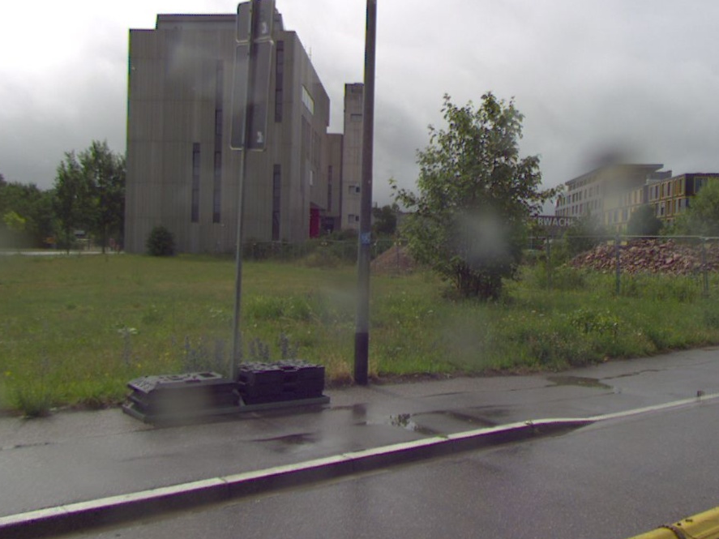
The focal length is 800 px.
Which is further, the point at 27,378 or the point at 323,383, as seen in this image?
the point at 323,383

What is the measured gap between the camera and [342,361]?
871 centimetres

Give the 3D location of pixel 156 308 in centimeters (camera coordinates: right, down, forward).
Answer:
(-454, 83, 1807)

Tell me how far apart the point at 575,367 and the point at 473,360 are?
163 cm

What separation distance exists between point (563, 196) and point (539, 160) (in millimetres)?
1063

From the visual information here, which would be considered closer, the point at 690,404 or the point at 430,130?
the point at 690,404

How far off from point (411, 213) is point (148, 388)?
48.2 ft

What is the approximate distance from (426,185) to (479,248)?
79.3 inches

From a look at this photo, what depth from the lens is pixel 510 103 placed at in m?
20.3

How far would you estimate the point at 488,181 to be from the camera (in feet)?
69.9

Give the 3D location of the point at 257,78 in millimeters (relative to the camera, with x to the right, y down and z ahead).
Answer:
(-889, -1608, 7033)

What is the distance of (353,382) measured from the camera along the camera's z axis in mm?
8517

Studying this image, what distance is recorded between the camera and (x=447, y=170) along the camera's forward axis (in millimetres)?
19721

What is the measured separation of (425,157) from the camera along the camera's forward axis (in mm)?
20381

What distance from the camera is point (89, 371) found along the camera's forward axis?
27.6ft

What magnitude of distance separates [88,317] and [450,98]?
11.0 meters

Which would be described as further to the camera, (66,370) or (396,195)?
(396,195)

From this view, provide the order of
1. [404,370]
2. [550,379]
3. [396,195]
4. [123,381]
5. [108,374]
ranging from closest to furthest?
1. [123,381]
2. [108,374]
3. [404,370]
4. [550,379]
5. [396,195]

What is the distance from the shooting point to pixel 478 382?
30.5 ft

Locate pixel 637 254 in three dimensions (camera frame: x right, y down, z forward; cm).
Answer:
(1430, -77, 4111)

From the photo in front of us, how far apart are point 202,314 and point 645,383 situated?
9.30m

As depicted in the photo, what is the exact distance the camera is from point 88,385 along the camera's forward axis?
7.14 metres

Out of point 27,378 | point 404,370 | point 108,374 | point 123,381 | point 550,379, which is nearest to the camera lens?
point 27,378
